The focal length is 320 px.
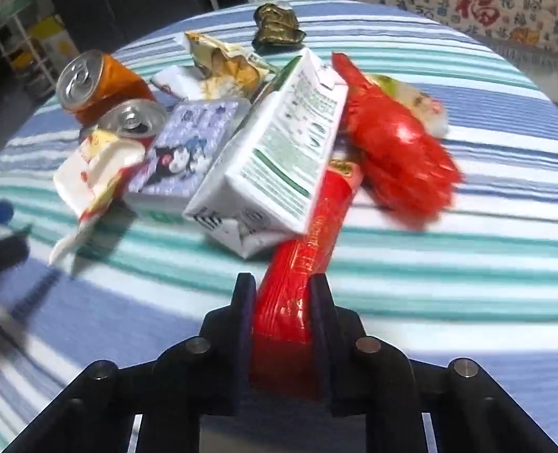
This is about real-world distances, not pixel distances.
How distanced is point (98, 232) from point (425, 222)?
0.662 ft

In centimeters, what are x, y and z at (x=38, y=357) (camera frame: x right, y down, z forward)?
(-14.7, 8.5, 14.6)

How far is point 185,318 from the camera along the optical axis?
151 mm

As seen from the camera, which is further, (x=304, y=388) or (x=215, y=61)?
(x=215, y=61)

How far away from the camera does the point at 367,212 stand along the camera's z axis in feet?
0.538

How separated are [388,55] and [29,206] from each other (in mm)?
352

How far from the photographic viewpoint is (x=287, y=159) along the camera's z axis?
4.91 inches

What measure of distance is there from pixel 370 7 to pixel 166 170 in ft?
1.054

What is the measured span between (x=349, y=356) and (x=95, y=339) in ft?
0.470

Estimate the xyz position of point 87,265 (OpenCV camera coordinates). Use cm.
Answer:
(-12.3, 2.7, 18.1)

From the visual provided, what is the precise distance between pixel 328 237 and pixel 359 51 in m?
0.210

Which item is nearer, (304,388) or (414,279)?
(304,388)

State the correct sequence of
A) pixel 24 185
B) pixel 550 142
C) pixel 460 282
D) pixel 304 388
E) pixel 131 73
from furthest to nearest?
1. pixel 24 185
2. pixel 131 73
3. pixel 550 142
4. pixel 460 282
5. pixel 304 388

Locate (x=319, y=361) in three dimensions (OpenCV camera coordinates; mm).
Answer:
(11, 38, 84)

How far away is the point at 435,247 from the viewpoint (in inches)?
5.69

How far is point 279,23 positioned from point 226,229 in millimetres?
241

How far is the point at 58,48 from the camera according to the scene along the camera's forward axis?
119.8 cm

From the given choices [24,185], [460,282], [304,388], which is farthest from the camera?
[24,185]

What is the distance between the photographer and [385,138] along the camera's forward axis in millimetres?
134

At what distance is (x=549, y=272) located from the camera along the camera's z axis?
120mm

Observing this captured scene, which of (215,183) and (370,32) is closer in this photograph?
(215,183)

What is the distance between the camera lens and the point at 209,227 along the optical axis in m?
0.139

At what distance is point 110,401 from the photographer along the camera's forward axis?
0.059 metres
